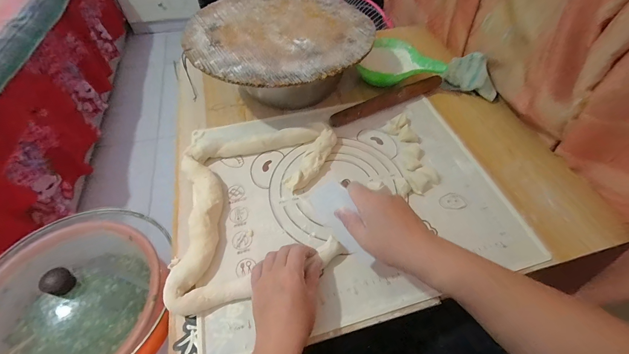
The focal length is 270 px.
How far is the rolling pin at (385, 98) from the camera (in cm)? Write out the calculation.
Edge pixels: (329, 121), (441, 78)
Actual size: about 25.9 cm
Size in the image = sqrt((441 - 329)^2 + (121 - 78)^2) = 120 px
Depth = focal length * actual size / size in the image = 270 * 25.9 / 120 = 58.3 cm
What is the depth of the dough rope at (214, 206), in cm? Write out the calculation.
Edge pixels: (282, 129), (179, 315)
Actual size: about 34.6 cm
Size in the image = sqrt((282 - 179)^2 + (315 - 129)^2) = 213 px
Depth = focal length * actual size / size in the image = 270 * 34.6 / 213 = 43.9 cm
